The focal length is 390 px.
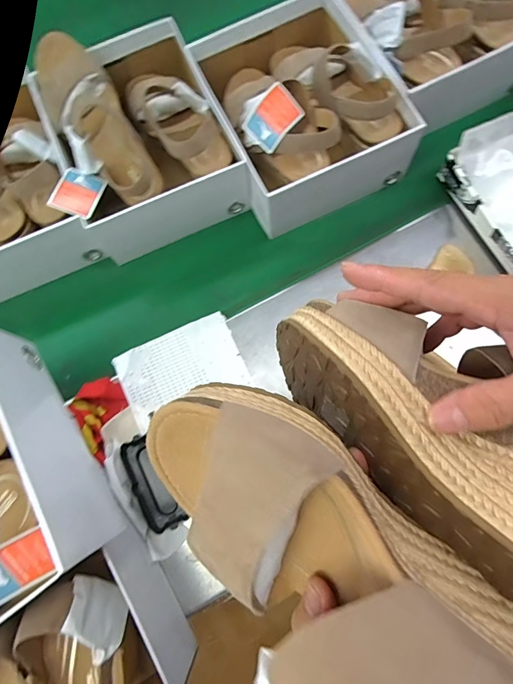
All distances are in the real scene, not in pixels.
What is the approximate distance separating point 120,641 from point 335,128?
0.576 m

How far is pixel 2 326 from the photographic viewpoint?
0.561 metres

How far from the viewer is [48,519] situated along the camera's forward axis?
280 millimetres

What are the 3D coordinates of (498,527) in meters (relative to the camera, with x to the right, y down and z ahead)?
(0.106, 0.081, 0.171)

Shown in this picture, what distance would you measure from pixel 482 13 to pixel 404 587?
65.6cm

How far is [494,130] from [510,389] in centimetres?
50.1

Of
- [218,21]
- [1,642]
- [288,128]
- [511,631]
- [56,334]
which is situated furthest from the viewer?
[218,21]

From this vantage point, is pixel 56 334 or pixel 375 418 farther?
pixel 56 334

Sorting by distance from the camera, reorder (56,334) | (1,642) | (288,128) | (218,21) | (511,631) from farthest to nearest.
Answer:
(218,21) > (56,334) > (288,128) > (1,642) > (511,631)

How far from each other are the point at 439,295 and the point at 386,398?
0.183ft

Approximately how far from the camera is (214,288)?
0.556m

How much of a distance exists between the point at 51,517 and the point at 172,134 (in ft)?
1.756

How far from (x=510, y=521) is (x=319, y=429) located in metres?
0.090

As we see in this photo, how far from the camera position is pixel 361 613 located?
0.131 m

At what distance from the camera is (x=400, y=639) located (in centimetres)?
12.7

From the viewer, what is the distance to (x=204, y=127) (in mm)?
475

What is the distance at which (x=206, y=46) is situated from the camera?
54.5 cm

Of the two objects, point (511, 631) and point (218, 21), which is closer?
point (511, 631)

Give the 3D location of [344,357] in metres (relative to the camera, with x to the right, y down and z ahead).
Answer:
(0.046, 0.008, 0.205)

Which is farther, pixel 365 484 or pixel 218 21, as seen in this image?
pixel 218 21

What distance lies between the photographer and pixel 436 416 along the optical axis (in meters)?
0.191

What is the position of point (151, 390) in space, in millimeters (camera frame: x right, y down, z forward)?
(-136, 63, 506)

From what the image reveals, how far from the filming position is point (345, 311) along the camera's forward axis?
229 millimetres
